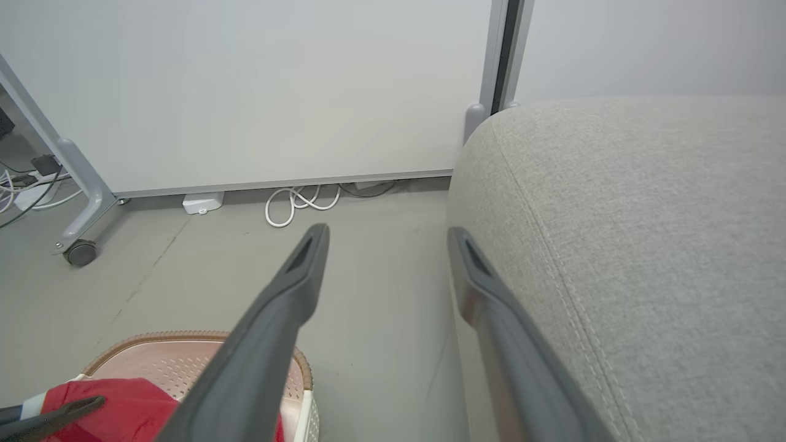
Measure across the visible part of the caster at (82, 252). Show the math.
Real span ≈ 6.7 cm
Endpoints: (71, 264), (93, 242)
Apparent span = √((93 - 71)² + (264 - 242)²) = 31 px
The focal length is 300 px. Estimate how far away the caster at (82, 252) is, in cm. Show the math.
Distance from the camera = focal length × real span / apparent span = 300 × 6.7 / 31 = 64.8 cm
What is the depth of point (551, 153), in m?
0.275
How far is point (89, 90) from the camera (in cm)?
59.0
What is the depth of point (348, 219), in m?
0.749
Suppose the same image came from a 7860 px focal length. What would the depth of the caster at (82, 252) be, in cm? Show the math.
Distance from the camera = focal length × real span / apparent span = 7860 × 6.7 / 31 = 1698.8 cm
